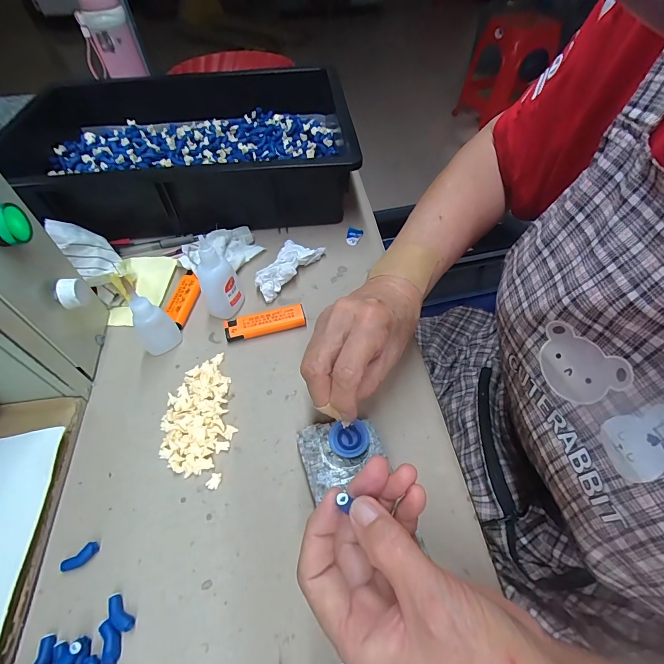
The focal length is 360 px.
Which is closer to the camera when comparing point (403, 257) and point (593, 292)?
point (593, 292)

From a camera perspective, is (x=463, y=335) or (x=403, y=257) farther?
(x=463, y=335)

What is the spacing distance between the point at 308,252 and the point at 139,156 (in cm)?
29.2

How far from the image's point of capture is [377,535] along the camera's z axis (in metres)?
0.169

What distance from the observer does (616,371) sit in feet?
0.641

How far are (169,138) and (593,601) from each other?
71.5 centimetres

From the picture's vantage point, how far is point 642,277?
0.177 metres

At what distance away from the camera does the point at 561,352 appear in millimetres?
222

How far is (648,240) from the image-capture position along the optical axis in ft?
0.592

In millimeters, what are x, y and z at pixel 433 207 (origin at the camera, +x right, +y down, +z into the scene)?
(96, -118, 342)

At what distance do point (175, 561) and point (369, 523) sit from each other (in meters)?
0.161

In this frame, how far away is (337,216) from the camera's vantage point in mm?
462

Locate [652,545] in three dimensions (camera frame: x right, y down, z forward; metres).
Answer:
(0.152, 0.101, 0.171)

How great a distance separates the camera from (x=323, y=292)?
40.1 centimetres

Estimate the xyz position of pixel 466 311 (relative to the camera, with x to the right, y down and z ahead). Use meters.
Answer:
(0.183, -0.027, 0.490)

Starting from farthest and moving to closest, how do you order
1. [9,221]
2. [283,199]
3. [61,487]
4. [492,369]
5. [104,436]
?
1. [283,199]
2. [492,369]
3. [104,436]
4. [61,487]
5. [9,221]

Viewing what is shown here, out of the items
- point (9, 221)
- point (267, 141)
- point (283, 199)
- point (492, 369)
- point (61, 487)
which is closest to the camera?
point (9, 221)

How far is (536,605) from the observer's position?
27.8 centimetres

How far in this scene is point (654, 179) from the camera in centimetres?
18.1

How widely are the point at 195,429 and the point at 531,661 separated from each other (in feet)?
0.833

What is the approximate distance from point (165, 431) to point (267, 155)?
375 mm

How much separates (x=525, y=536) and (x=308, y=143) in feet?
1.725

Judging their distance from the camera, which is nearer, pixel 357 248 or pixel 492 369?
pixel 492 369
